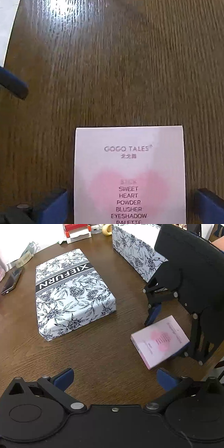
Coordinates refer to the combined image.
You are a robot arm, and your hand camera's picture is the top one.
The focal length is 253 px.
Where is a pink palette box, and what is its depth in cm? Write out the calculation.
Location: (130, 190)
Opposite edges: (73, 198), (185, 196)
Span in the image = √((185 − 73)² + (198 − 196)²) = 112 px
True span ≈ 6.1 cm
Depth = focal length × true span / span in the image = 253 × 6.1 / 112 = 13.8 cm
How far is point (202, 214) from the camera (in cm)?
12.1
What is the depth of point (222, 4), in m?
0.190
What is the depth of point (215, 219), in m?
0.104
